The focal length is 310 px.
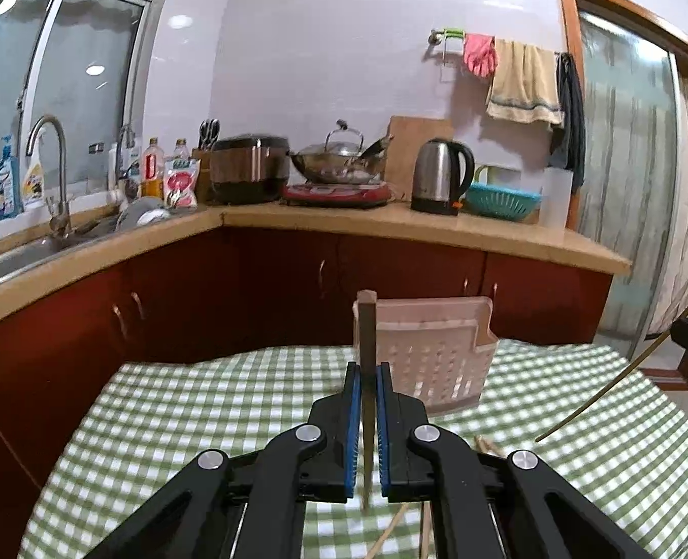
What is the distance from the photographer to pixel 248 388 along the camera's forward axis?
1.397 ft

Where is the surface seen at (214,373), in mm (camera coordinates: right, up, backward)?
(-208, -145, -450)

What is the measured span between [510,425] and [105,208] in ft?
4.224

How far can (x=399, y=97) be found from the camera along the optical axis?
1105 mm

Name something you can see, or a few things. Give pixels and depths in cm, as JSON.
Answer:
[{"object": "pale perforated plastic basket", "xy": [437, 358], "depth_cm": 34.2}]

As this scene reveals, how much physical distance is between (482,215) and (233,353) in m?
0.942

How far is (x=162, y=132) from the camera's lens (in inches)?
43.93

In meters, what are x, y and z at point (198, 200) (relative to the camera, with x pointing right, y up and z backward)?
(-0.557, 0.304, -1.078)

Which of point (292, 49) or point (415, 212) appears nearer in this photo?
point (415, 212)

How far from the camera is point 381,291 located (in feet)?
2.555

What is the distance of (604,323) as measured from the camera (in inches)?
50.09

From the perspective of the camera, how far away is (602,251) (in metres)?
0.613

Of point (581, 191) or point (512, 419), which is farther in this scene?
point (581, 191)

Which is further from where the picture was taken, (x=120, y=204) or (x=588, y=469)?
(x=120, y=204)

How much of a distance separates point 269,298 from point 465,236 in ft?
1.834

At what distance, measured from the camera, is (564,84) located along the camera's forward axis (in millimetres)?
800

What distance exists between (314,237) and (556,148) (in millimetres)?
964

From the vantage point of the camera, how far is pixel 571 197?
958 mm
